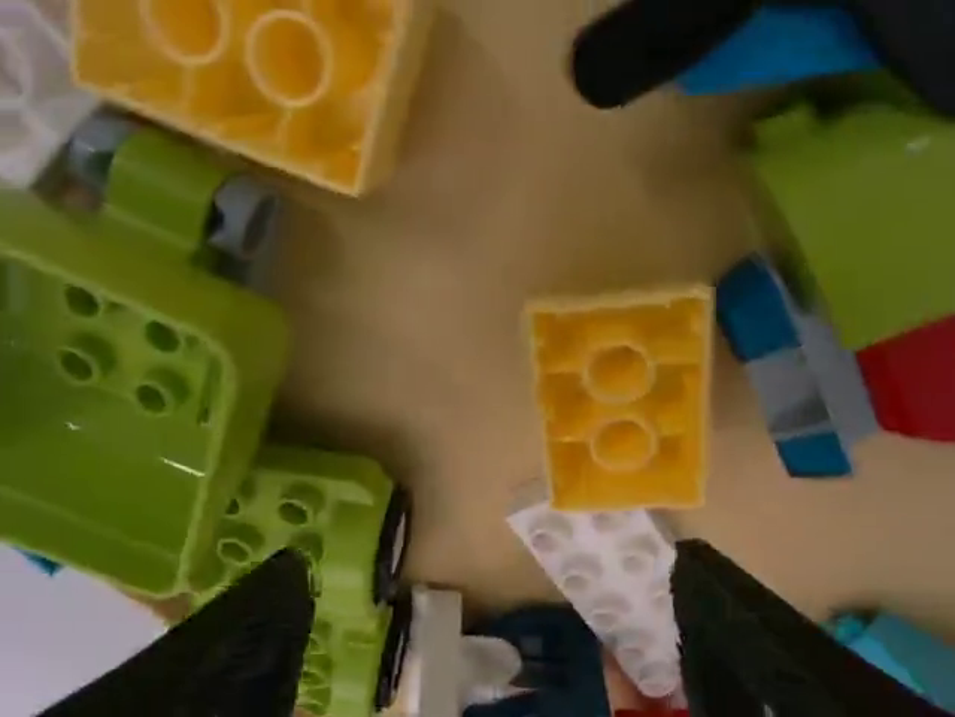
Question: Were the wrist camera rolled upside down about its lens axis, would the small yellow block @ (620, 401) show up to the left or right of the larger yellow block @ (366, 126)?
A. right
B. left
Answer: B

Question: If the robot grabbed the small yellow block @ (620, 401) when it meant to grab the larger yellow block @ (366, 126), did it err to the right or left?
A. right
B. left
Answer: A

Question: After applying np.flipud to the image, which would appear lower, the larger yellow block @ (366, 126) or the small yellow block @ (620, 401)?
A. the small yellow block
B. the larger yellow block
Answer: B

